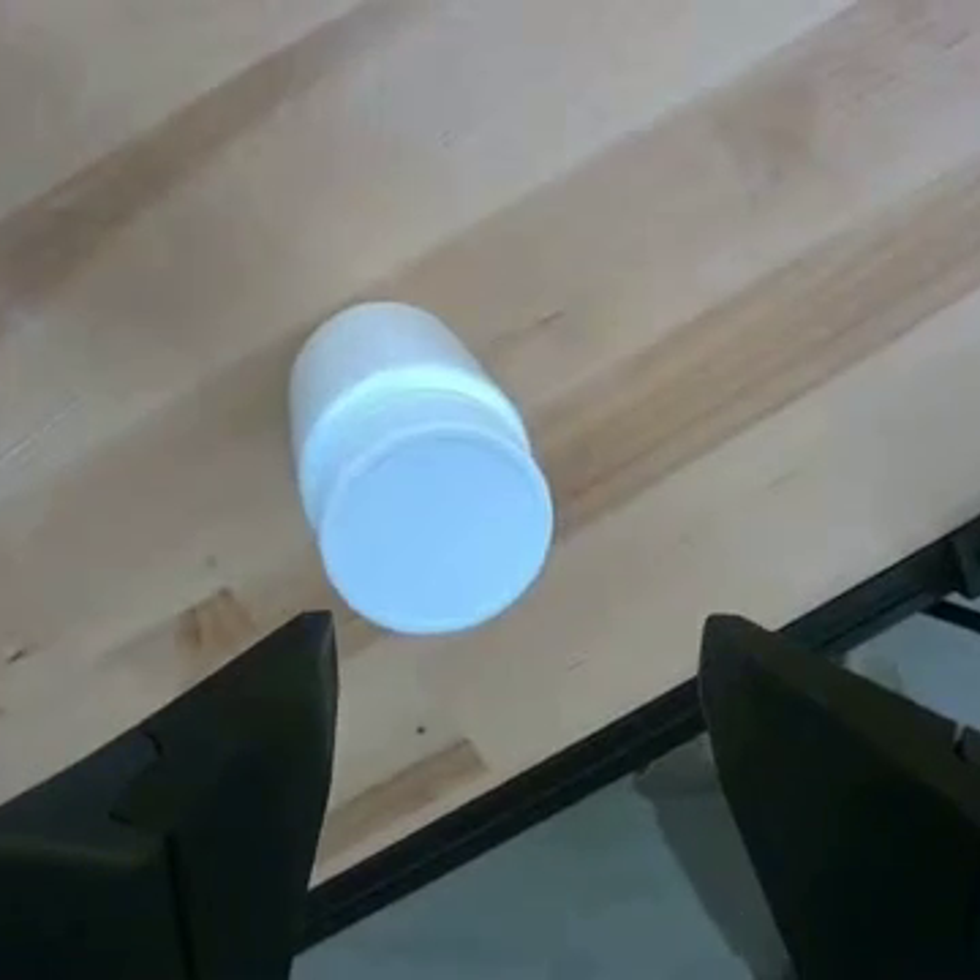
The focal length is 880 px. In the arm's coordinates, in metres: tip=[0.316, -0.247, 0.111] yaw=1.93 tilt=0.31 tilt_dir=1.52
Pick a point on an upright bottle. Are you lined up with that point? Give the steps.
Upright bottle: pixel (415, 488)
Going straight down, the gripper lands at: (455, 538)
Gap right in the image ≈ -0.005 m
Gap up in the image ≈ 0.008 m
Image right, in the arm's axes = (cos(yaw), sin(yaw)) = (cos(1.93), sin(1.93)) = (-0.352, 0.936)
Image up, in the arm's axes = (-sin(yaw), cos(yaw)) = (-0.936, -0.352)
Move = gap right · image right + gap up · image up = -0.005 · (-0.352, 0.936) + 0.008 · (-0.936, -0.352) = (-0.006, -0.007) m
Goal = tip + move = (0.316, -0.247) + (-0.006, -0.007) = (0.310, -0.254) m
Length of the move = √((-0.006)² + (-0.007)²) = 0.009 m
Lined up (within 0.02 m)? 0.009 < 0.02, so yes
